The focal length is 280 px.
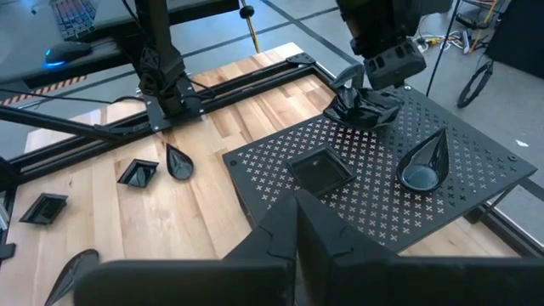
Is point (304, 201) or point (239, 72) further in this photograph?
point (239, 72)

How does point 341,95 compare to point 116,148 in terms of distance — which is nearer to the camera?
point 341,95

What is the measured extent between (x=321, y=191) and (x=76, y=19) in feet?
3.464

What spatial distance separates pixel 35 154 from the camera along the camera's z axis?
1.980 feet

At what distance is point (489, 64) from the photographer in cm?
160.6

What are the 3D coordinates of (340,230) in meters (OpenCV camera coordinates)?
(0.018, 0.020, 0.072)

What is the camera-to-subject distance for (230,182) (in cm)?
52.2

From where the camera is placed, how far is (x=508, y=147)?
1542 mm

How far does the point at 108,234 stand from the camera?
476 millimetres

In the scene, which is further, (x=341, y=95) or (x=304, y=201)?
(x=341, y=95)

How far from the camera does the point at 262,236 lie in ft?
0.221

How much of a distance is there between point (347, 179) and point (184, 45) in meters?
2.885

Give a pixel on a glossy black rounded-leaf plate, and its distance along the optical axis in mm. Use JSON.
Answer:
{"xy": [365, 107], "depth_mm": 375}

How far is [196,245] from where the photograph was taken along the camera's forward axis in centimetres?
44.6

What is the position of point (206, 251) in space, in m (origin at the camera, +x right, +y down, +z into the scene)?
(-0.102, 0.153, 0.438)

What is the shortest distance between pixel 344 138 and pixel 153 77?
0.401 metres

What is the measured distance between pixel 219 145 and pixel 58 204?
1.060 feet

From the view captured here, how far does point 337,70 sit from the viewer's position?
223.3 centimetres
